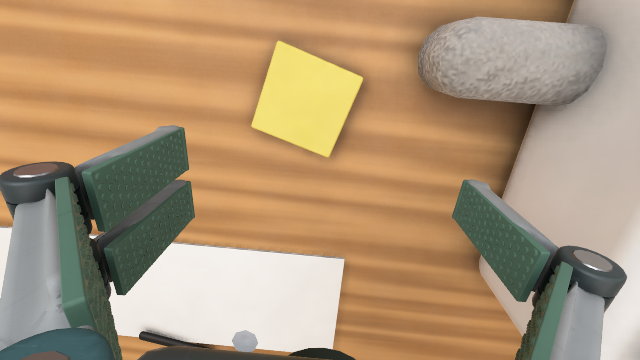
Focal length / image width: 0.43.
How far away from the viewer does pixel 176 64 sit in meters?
0.326

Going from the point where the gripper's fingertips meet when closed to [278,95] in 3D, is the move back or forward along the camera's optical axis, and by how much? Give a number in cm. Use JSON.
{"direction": "forward", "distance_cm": 14.4}

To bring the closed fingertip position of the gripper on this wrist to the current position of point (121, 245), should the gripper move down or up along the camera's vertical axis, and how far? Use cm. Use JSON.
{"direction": "down", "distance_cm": 2.4}

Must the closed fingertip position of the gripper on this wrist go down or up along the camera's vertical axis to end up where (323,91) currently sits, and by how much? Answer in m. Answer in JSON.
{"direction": "up", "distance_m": 0.102}

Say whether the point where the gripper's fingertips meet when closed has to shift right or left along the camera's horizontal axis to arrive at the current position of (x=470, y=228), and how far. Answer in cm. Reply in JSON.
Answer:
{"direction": "right", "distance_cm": 8.1}

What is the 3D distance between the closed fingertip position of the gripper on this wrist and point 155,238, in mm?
95

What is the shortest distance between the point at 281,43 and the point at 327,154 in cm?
13.0

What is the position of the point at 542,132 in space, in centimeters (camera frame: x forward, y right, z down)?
(29.4, 22.9, -4.9)

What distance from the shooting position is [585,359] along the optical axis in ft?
0.249

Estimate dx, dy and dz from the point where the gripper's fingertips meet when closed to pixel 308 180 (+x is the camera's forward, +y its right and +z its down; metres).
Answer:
(0.199, -0.017, -0.004)

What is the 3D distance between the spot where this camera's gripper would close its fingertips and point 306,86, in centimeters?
17.6

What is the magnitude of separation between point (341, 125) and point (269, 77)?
0.313ft

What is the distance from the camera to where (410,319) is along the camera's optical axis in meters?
0.462

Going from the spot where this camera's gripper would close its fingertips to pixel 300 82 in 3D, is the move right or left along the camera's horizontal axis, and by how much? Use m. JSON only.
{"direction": "left", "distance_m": 0.023}

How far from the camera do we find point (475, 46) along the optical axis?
9.33 inches

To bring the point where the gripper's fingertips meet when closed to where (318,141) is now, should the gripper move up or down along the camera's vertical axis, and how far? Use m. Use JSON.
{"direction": "up", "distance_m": 0.050}

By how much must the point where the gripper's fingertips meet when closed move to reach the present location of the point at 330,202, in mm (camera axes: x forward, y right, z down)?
(210, 12, 26)

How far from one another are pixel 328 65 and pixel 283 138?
96mm

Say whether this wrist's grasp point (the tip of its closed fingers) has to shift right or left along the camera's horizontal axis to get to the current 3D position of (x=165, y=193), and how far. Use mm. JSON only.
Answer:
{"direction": "left", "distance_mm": 88}

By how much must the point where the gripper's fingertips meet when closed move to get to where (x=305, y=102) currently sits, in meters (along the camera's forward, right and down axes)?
(0.145, -0.018, -0.091)
